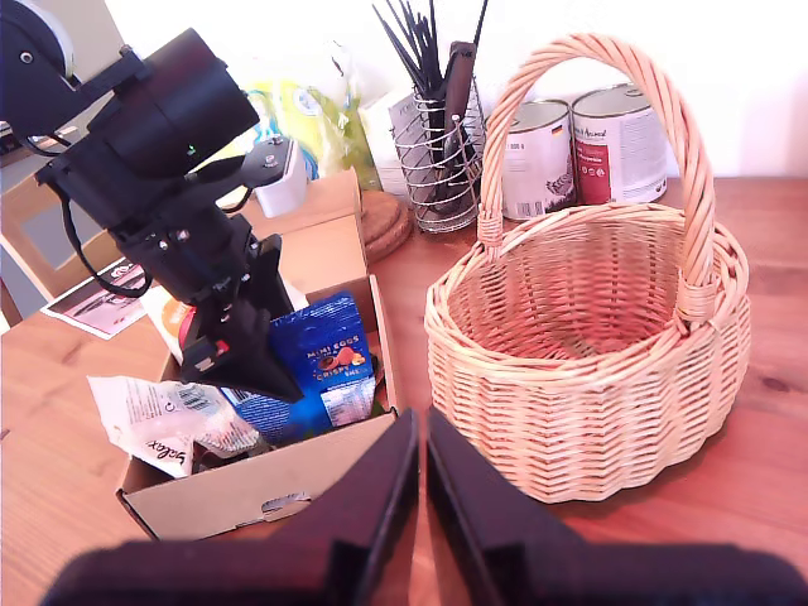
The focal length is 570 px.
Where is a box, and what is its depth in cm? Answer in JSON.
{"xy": [229, 499], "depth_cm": 40.1}
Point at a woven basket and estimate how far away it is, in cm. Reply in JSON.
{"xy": [594, 366], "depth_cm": 29.9}
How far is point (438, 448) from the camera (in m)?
0.11
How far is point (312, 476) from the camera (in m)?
0.41
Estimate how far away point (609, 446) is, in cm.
33.0
